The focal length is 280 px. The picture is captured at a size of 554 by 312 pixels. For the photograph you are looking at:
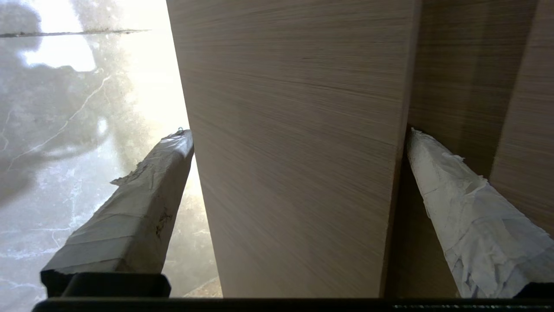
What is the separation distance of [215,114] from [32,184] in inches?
15.74

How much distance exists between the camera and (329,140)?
0.489 feet

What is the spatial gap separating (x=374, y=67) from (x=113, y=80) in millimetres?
491

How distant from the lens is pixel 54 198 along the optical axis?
471 millimetres

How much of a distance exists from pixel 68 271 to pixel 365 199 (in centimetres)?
12.1

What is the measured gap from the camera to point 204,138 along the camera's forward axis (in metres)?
0.300

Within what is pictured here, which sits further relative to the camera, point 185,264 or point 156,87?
point 185,264

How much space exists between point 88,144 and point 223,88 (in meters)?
0.379

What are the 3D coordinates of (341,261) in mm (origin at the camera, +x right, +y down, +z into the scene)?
(39, 64, 171)

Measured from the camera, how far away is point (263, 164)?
21.2 cm

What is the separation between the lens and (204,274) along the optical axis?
0.734m

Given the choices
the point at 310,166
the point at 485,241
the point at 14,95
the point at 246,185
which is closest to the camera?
the point at 485,241

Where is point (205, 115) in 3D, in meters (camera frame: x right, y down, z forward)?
(-0.073, -0.041, 0.278)

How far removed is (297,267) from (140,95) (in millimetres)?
441

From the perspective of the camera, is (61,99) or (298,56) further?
(61,99)

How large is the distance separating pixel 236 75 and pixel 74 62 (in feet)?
1.246

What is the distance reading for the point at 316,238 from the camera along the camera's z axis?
0.185 m

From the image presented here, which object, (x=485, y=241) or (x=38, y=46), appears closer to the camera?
(x=485, y=241)

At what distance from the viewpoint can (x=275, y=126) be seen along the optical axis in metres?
0.186

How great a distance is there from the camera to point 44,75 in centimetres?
41.7

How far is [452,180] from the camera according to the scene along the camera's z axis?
9.2cm

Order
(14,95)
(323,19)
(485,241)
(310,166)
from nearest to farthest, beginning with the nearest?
1. (485,241)
2. (323,19)
3. (310,166)
4. (14,95)

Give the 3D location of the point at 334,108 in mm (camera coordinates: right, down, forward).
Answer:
(28, -24, 140)
